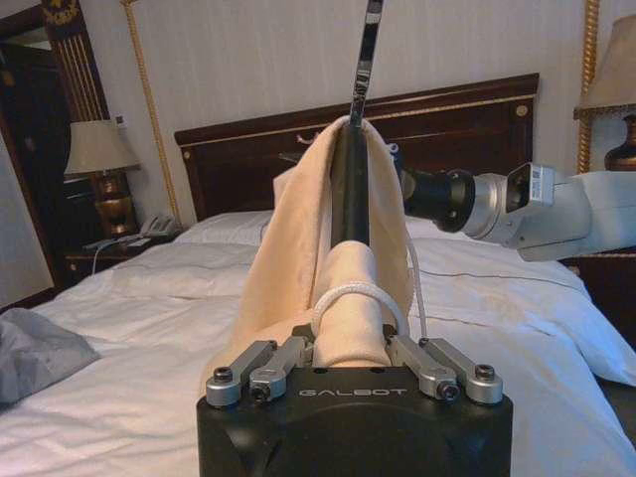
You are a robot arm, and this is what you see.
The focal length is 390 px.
* **which farther the spot at pixel (70, 317) vs the spot at pixel (55, 197):** The spot at pixel (55, 197)
* **3D distance between the spot at pixel (55, 197) and the spot at pixel (301, 38):** 256 centimeters
* **farther item, the spot at pixel (301, 38) vs the spot at pixel (519, 243):** The spot at pixel (301, 38)
* **distance camera to the spot at pixel (247, 85):** 220 centimeters
* **Euclidean distance the spot at pixel (236, 29) to the spot at pixel (70, 317):** 167 centimeters
* **camera-to-spot at pixel (276, 111) distance:** 218 centimeters
* **the spot at pixel (236, 29) z-depth:** 212 centimeters
